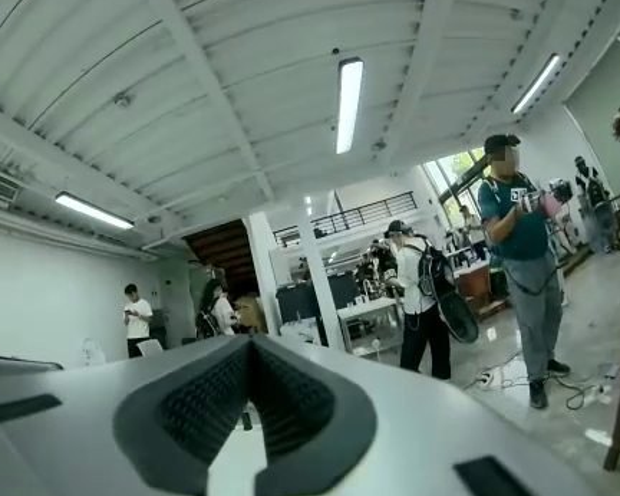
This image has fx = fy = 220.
Q: Depth of the spot at pixel (x=326, y=151) from the viewer? No need to be exact.
A: 9 feet
Q: Which one is closer to the lens, the spot at pixel (x=82, y=331) or the spot at pixel (x=72, y=89), in this image?
A: the spot at pixel (x=72, y=89)
Q: The spot at pixel (x=111, y=176) — depth? No need to be exact.
A: 6 feet
